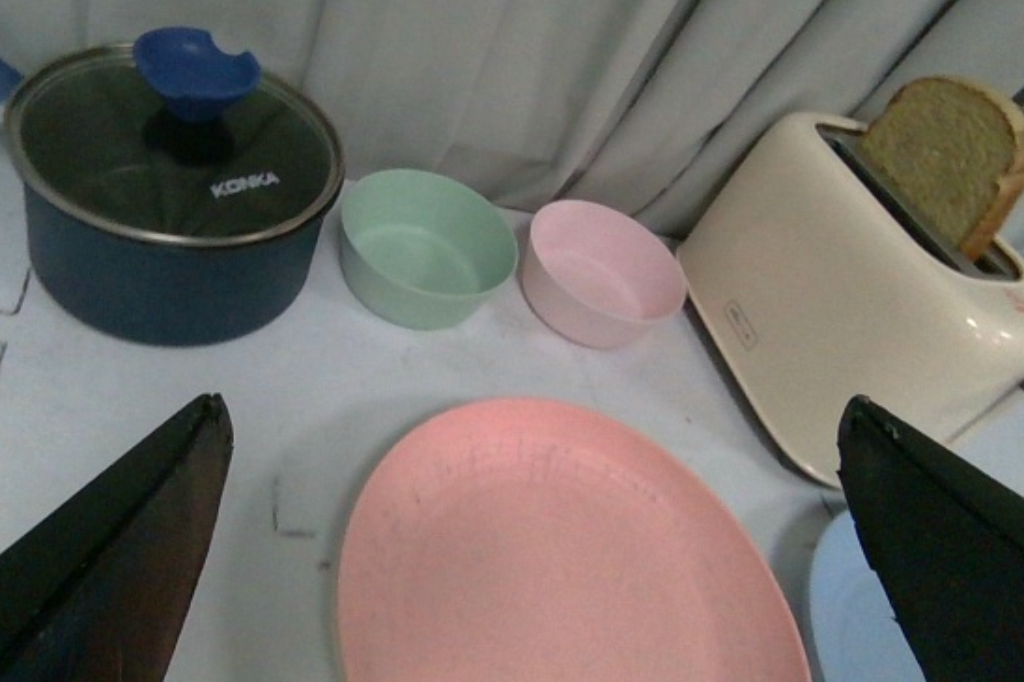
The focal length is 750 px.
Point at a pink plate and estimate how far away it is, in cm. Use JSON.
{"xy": [574, 552], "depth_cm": 38.2}
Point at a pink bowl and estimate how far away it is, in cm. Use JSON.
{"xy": [602, 271], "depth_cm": 56.7}
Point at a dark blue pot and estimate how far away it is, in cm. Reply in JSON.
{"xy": [163, 271], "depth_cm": 35.2}
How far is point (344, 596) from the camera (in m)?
0.306
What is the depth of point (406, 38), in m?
0.449
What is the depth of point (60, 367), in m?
0.374
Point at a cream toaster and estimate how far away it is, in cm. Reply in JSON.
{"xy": [845, 309], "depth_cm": 44.8}
